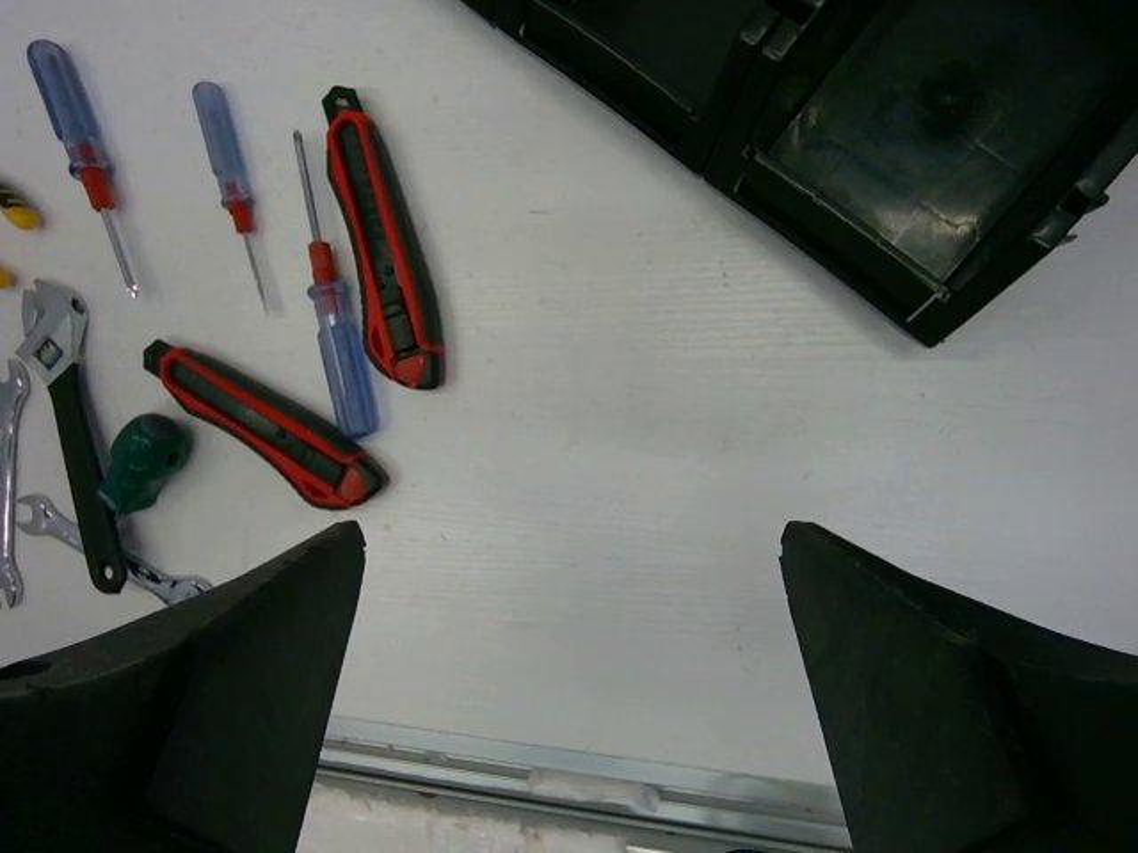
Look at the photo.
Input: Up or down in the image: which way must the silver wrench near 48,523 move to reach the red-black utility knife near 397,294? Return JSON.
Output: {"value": "up"}
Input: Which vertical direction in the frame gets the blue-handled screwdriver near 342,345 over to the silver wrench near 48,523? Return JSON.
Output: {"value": "down"}
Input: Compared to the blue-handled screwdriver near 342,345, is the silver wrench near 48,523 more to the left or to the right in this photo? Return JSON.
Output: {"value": "left"}
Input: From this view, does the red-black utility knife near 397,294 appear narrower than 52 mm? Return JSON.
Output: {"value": true}
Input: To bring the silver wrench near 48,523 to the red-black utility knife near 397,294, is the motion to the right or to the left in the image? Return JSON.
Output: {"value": "right"}
